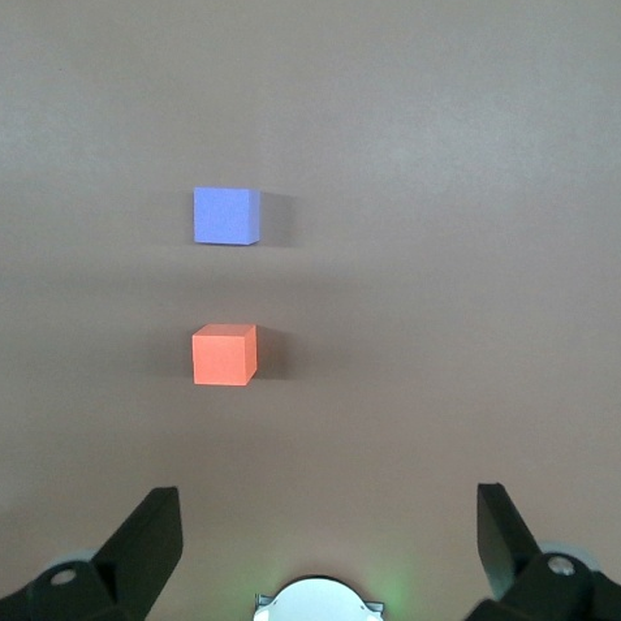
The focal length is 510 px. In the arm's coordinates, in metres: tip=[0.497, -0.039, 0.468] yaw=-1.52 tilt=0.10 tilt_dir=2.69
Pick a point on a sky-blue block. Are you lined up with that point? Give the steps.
Sky-blue block: at (227, 214)
Spot straight below the gripper: (367, 282)
Offset right in the picture ≈ -0.152 m
Offset up in the picture ≈ 0.086 m
Picture right, in the arm's axes = (cos(yaw), sin(yaw)) = (cos(-1.52), sin(-1.52)) = (0.051, -0.999)
Picture up, in the arm's axes = (-sin(yaw), cos(yaw)) = (0.999, 0.051)
Move = offset right × picture right + offset up × picture up = -0.152 × (0.051, -0.999) + 0.086 × (0.999, 0.051) = (0.078, 0.156) m
Target = tip + move = (0.497, -0.039) + (0.078, 0.156) = (0.575, 0.117) m
Length of the move = √(0.078² + 0.156²) = 0.174 m
Lined up (within 0.02 m)? 0.174 ≥ 0.02, so no
